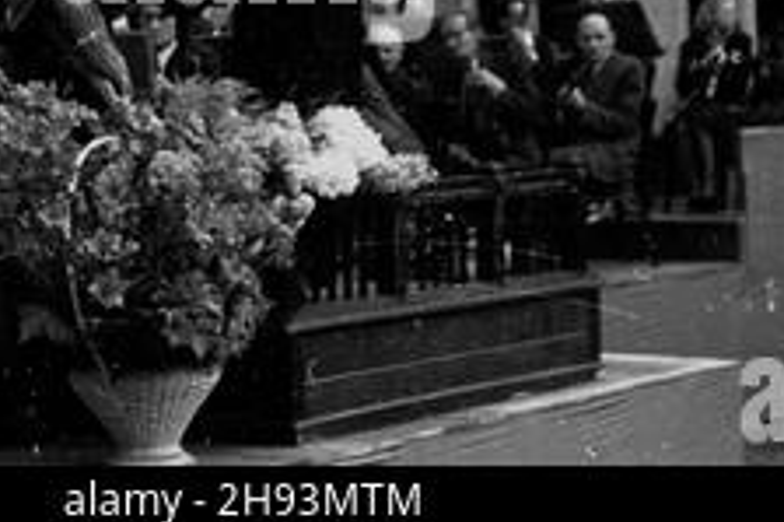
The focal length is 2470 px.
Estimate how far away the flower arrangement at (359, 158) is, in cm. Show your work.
Edges: (299, 170), (435, 170)
Actual size ≈ 37.0 cm
Size in pixels = 435 - 299 = 136 px
Depth = focal length · actual size / size in pixels = 2470 · 37.0 / 136 = 672.0 cm
